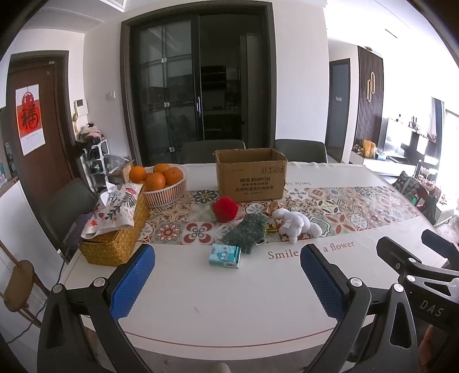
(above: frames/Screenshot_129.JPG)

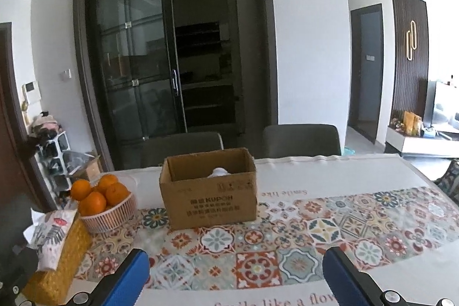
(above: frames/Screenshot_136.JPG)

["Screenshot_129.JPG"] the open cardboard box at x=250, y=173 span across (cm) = 24
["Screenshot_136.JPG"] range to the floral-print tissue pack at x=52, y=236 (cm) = 37
